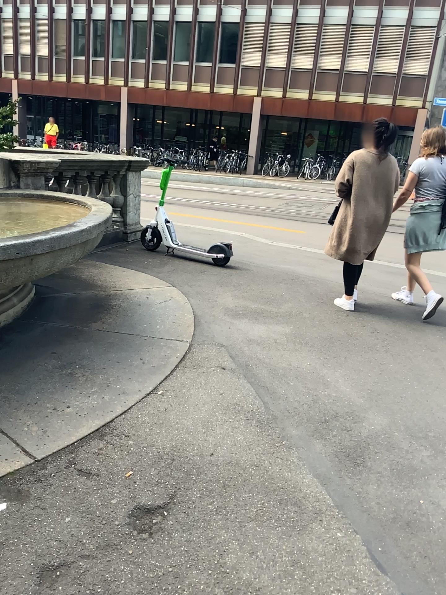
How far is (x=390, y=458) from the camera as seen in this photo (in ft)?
7.95

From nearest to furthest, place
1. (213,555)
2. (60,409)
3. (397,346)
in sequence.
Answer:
1. (213,555)
2. (60,409)
3. (397,346)

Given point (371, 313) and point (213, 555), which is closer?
point (213, 555)

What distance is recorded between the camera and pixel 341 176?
168 inches

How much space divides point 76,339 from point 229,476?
1678 mm

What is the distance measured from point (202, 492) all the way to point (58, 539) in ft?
1.94

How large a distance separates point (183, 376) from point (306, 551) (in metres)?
1.43

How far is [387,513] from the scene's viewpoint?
6.75 feet

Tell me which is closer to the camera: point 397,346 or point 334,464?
point 334,464

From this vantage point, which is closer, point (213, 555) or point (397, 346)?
point (213, 555)

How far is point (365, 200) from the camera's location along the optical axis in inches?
167

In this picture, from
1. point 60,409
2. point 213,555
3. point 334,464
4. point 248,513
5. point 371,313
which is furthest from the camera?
point 371,313

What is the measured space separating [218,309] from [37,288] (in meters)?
1.58

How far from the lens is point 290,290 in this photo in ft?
16.3

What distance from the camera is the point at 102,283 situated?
4672 millimetres

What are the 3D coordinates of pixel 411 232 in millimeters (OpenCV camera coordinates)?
(1689, -523, 4414)

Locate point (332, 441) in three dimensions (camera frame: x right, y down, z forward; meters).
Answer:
(0.56, 0.77, 2.53)

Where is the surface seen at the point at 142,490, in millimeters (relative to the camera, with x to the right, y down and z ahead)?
(-337, 834, 2068)

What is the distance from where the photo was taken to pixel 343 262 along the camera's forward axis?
14.6 ft

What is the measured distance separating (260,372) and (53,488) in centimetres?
155

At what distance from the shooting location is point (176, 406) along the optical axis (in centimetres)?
273

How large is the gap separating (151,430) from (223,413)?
42cm

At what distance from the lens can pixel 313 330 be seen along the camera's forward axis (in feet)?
13.1
